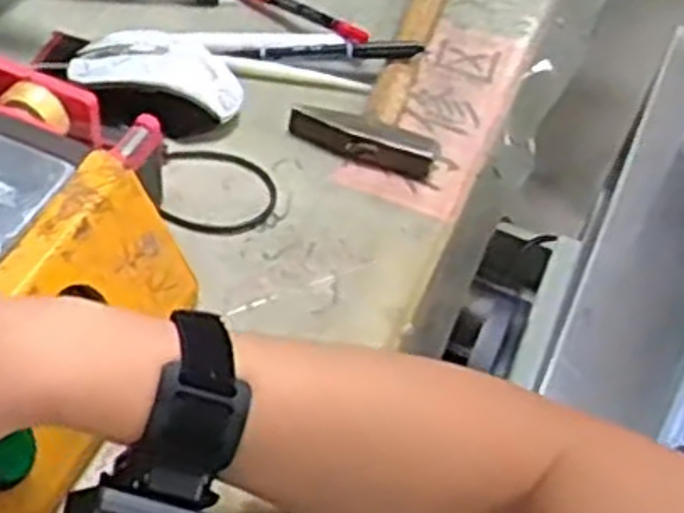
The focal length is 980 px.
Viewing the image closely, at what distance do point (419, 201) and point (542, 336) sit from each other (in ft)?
0.606

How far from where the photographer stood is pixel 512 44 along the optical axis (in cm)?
74.4

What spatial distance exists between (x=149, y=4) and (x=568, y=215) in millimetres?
1024

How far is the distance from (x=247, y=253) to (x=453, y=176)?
5.86 inches

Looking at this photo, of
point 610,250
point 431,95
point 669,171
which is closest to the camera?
point 431,95

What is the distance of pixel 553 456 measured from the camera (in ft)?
1.318

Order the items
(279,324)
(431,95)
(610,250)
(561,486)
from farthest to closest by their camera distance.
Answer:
(610,250), (431,95), (279,324), (561,486)

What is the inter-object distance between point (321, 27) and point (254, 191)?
162 millimetres

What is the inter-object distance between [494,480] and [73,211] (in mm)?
227

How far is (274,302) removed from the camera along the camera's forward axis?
0.554 m

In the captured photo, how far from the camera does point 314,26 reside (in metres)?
0.711

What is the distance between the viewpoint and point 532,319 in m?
0.781

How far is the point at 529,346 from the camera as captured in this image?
0.753 m

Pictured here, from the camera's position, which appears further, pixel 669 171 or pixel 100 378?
pixel 669 171

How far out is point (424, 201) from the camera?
0.619 metres

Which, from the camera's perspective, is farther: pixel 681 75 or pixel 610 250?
pixel 681 75

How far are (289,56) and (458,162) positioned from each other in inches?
5.63

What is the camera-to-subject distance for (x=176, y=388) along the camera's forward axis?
36.1 cm

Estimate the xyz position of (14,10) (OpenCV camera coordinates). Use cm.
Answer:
(-25.0, -18.8, 71.9)

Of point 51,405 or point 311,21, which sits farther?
point 311,21

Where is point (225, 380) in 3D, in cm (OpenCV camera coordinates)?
(-4.4, 4.7, 37.0)

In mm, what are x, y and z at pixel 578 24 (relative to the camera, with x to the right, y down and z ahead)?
(180, -180, 781)

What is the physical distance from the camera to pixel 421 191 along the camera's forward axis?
2.046 feet
